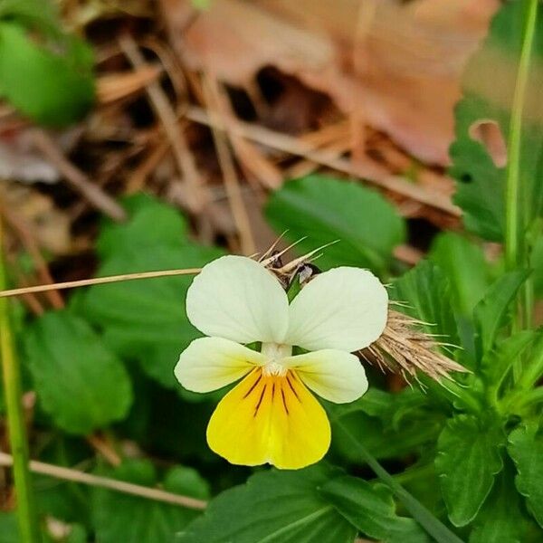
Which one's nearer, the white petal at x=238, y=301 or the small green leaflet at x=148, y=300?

The closer one is the white petal.

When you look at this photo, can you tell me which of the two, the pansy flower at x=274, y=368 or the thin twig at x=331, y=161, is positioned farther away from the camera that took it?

The thin twig.

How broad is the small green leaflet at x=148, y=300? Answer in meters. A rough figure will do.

0.02 m or so.

